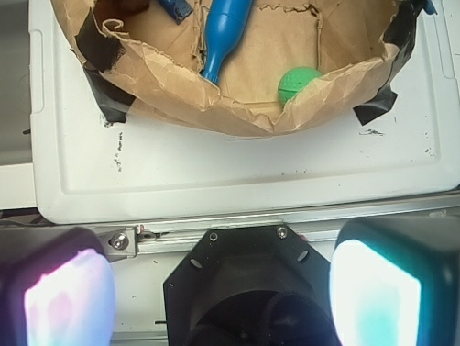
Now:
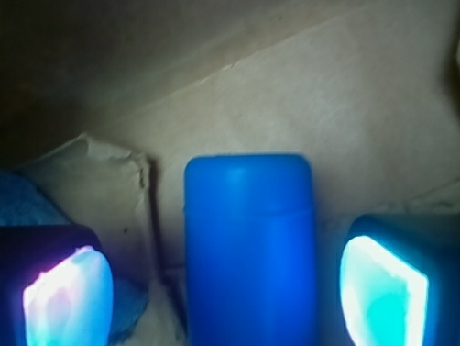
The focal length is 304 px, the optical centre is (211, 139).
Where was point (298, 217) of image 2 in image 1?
out of view
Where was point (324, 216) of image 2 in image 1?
[258, 3]
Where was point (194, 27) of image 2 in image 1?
out of view
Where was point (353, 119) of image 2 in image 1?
out of view
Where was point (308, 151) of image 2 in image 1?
out of view
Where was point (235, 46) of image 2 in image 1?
out of view
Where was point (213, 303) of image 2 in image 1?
out of view
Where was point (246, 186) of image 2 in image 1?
out of view
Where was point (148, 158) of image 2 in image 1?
out of view
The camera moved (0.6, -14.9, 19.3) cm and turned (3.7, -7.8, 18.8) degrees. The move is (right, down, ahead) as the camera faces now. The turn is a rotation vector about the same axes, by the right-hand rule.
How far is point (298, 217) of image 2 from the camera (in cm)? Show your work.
In image 1: out of view, so can't triangulate
Estimated depth ~ 6.8 cm
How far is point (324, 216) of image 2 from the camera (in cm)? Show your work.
In image 1: (258, 3)
Lens distortion: small
Without the rotation = (258, 3) rotated by (-3.7, 7.8, -18.8) degrees = (255, 9)
Parallax in y = 9 - 216 = -207 px
Pixels from centre = 9 - 139 = -130 px
Depth = (focal length * move down - pixels from centre * move ahead) / parallax = (304 * (-14.9) - (-130) * 19.3) / (-207) = (-4529.6 - (-2509)) / (-207) = -2020.6 / (-207) = 9.8 cm
